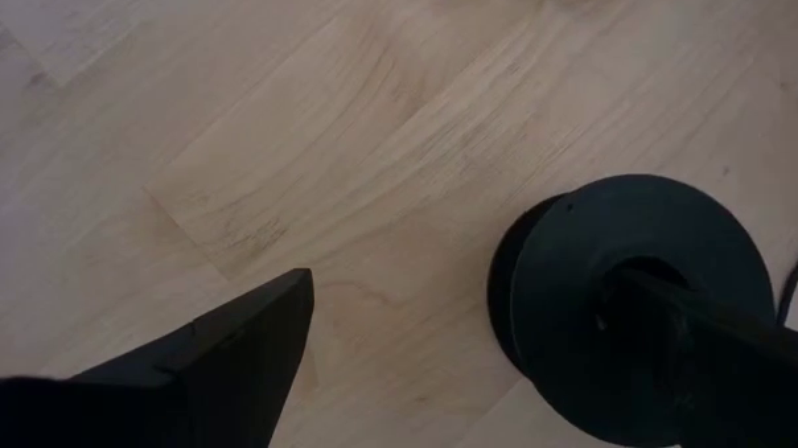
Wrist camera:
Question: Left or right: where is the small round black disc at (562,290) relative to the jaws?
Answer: right

